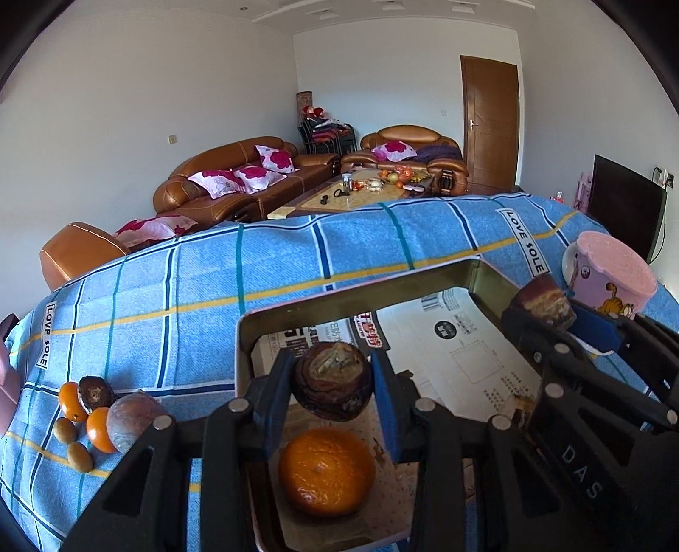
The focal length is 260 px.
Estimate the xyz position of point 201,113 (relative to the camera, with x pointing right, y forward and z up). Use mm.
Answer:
(-1389, 2032, 1885)

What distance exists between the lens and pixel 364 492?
89mm

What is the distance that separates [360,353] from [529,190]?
4090mm

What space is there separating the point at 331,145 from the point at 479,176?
7.612ft

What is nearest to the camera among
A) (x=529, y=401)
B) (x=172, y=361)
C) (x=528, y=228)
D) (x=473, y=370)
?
(x=529, y=401)

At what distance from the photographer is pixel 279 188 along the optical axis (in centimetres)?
213.0

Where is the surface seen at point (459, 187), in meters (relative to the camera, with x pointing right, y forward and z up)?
(1.464, 2.555, 1.182)

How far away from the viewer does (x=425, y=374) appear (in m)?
0.16

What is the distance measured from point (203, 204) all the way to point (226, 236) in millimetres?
1809

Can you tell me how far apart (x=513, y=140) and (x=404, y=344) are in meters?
4.33

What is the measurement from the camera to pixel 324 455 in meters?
0.10

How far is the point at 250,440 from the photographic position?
0.213ft

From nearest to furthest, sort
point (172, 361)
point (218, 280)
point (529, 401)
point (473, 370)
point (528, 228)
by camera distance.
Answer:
1. point (529, 401)
2. point (473, 370)
3. point (172, 361)
4. point (218, 280)
5. point (528, 228)

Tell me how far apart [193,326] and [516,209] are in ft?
1.27

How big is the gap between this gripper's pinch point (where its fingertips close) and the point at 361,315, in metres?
0.07

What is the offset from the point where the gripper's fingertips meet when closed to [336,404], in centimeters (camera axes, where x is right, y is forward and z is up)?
(0.2, -3.5, -1.0)

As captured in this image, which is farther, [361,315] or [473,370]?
[361,315]

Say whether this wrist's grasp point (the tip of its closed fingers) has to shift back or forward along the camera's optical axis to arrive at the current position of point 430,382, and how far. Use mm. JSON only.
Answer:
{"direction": "forward", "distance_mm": 27}

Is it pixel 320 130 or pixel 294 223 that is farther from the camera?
pixel 320 130

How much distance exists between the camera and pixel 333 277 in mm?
223

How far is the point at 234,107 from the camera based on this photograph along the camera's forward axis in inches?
93.52

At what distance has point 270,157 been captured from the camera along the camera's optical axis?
2.54 metres

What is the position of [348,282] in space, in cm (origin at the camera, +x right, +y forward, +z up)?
(1.4, 22.3, 0.7)

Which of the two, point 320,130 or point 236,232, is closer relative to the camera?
point 236,232

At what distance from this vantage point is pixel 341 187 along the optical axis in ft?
5.44

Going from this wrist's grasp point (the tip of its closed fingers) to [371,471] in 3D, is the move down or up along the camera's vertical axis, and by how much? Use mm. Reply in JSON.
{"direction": "down", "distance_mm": 47}

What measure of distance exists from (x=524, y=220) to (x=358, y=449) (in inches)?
12.41
